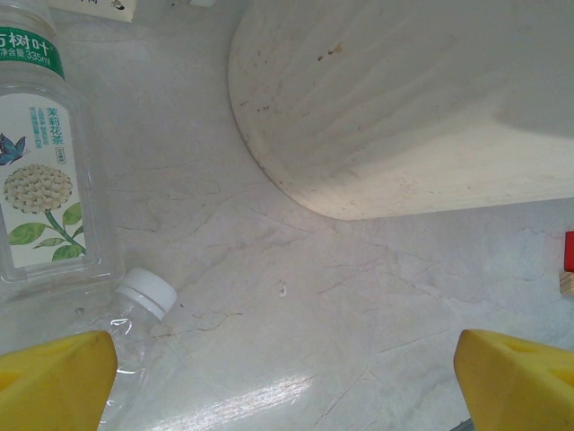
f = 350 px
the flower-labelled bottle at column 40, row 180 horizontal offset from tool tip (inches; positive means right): -4.1
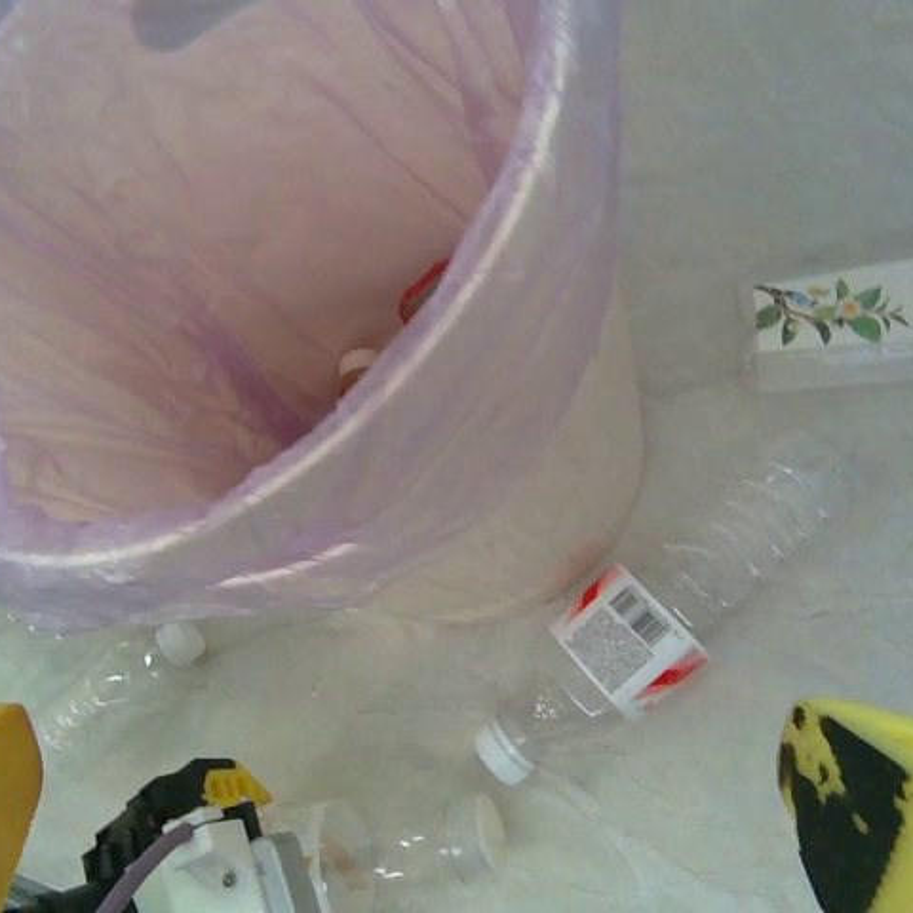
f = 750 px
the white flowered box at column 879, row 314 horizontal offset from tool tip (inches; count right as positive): 8.9
